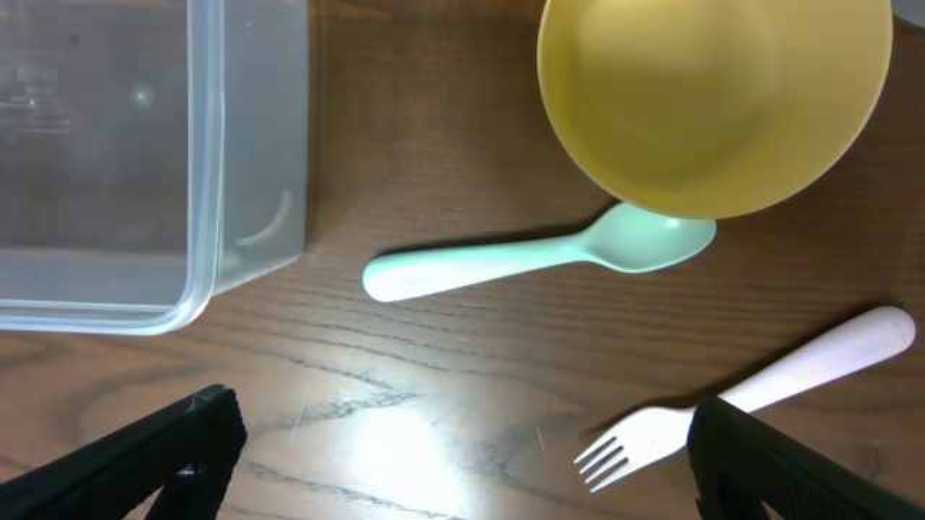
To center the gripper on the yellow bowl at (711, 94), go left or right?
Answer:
right
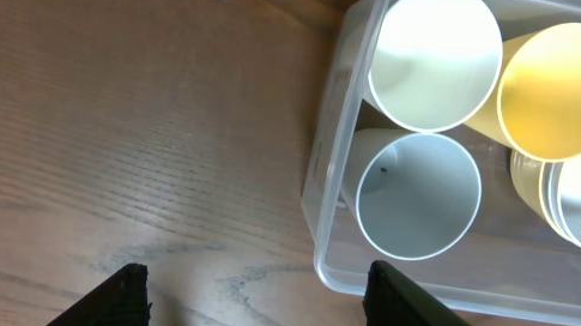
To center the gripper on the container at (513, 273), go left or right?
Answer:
right
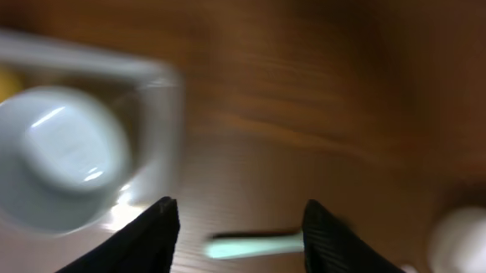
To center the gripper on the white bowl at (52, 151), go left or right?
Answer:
left
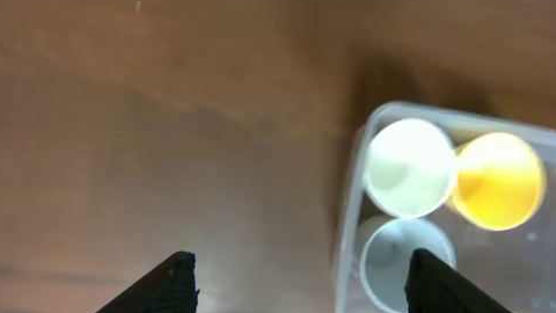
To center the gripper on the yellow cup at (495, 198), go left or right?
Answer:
right
